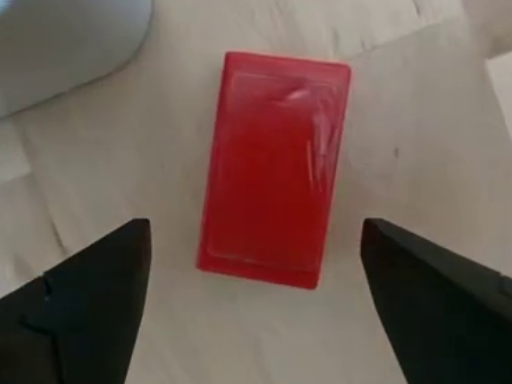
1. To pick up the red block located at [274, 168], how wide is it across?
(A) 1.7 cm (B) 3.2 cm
B
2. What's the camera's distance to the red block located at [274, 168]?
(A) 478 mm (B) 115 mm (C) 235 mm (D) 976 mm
B
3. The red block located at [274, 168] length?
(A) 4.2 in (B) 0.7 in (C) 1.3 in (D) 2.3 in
D
